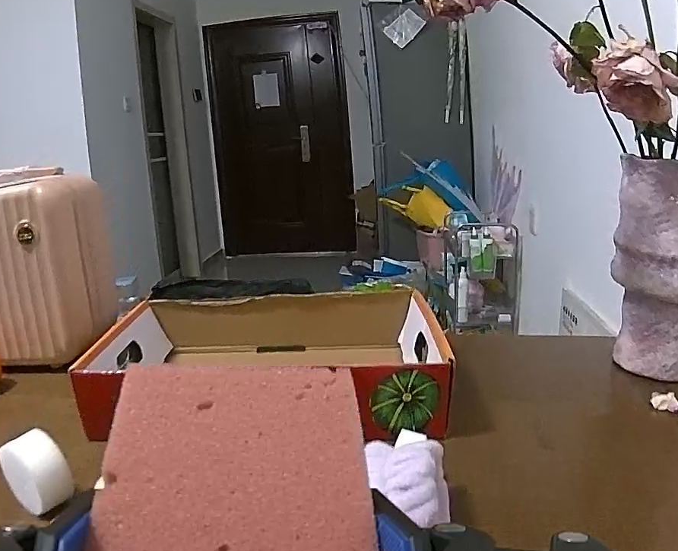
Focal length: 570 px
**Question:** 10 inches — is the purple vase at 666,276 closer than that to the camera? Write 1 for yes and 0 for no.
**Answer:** 0

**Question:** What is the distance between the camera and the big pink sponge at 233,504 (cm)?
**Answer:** It's 11.2 centimeters away.

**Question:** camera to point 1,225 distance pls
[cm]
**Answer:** It's 57.9 centimeters away.

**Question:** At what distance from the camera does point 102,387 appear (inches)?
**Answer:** Approximately 17.5 inches.

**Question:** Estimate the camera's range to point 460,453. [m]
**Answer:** Estimated at 0.442 meters.

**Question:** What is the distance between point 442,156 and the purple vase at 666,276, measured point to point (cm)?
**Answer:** Roughly 262.6 centimeters.

